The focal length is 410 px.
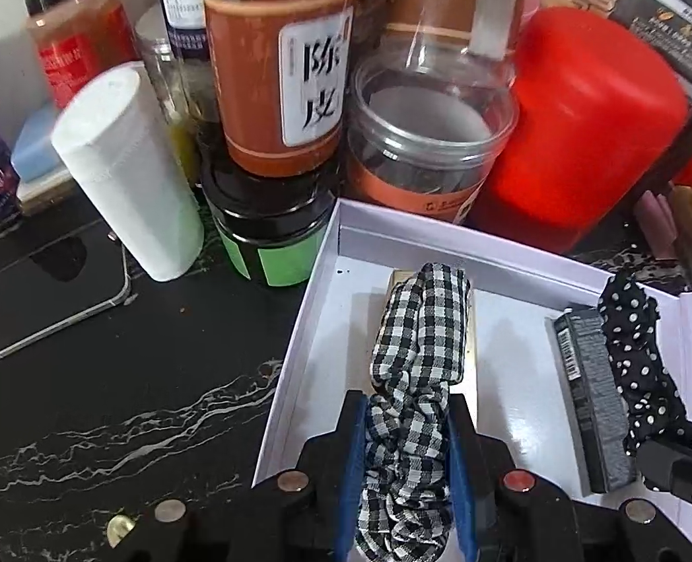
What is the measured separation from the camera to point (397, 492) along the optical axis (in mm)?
96

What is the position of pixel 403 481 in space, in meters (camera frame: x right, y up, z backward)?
(0.014, -0.052, -0.096)

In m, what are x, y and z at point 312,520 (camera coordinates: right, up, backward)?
(-0.008, -0.047, -0.070)

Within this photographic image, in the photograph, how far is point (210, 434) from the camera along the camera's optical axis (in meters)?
0.210

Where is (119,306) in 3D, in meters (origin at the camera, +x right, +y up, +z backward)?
(-0.152, -0.015, -0.240)

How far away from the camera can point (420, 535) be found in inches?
3.73

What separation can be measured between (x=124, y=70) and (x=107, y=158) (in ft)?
0.149

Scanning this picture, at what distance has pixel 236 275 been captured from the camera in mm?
252

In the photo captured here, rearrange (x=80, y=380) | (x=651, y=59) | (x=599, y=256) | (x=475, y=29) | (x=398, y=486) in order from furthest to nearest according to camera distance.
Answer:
1. (x=599, y=256)
2. (x=80, y=380)
3. (x=651, y=59)
4. (x=475, y=29)
5. (x=398, y=486)

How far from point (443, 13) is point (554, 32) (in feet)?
0.222

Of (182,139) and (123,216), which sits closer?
(123,216)

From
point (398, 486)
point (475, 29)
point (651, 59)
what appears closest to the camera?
point (398, 486)

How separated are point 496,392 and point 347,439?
0.515 feet

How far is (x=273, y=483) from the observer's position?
3.06 inches

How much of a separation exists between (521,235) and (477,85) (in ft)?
0.381

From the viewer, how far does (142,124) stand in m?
0.155

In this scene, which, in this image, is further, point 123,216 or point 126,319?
point 126,319

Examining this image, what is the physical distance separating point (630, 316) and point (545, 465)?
118mm

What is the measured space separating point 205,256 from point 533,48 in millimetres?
227

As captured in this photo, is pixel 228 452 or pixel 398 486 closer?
pixel 398 486

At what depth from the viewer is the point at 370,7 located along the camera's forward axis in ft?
0.460

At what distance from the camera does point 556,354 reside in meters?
0.231

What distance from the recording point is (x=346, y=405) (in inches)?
4.28
